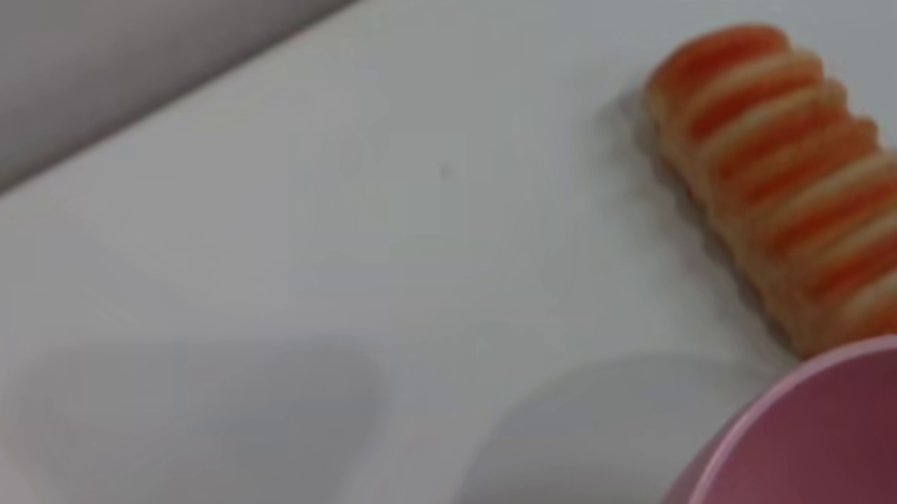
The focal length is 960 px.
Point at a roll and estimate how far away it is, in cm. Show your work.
Position in the image: (785, 183)
Endpoints: (719, 237), (876, 130)
Apparent span = √((876 − 719)² + (237 − 130)²) = 190 px
True span ≈ 5.7 cm
Distance from the camera = focal length × true span ÷ apparent span = 960 × 5.7 ÷ 190 = 28.8 cm
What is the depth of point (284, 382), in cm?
28.0
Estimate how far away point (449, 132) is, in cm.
33.1
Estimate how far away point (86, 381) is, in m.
0.277
